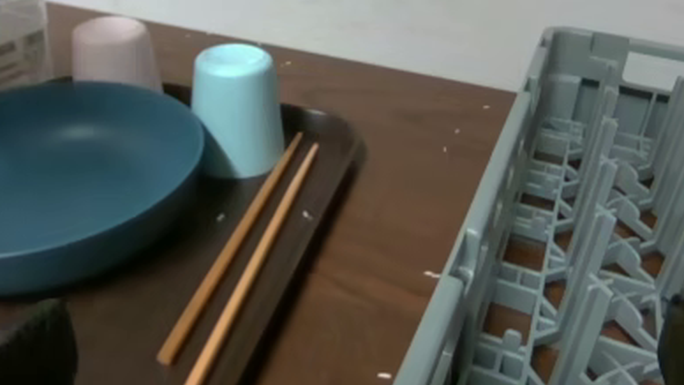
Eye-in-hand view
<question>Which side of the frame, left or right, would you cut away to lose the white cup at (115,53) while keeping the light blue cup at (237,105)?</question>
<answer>left</answer>
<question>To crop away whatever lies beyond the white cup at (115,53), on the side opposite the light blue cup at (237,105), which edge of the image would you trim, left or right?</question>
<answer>left</answer>
